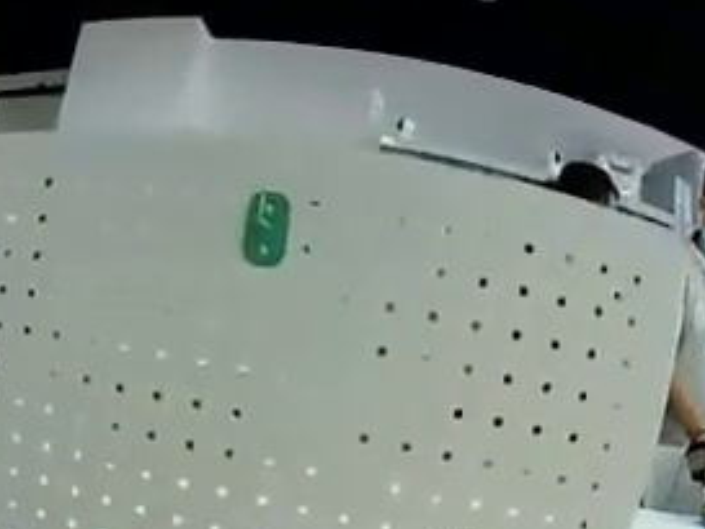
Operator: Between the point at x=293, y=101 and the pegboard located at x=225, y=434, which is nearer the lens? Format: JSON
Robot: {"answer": "pegboard located at x=225, y=434"}
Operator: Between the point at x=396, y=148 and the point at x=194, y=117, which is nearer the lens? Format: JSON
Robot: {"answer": "point at x=396, y=148"}
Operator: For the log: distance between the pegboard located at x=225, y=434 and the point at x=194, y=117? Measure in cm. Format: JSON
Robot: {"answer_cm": 278.9}
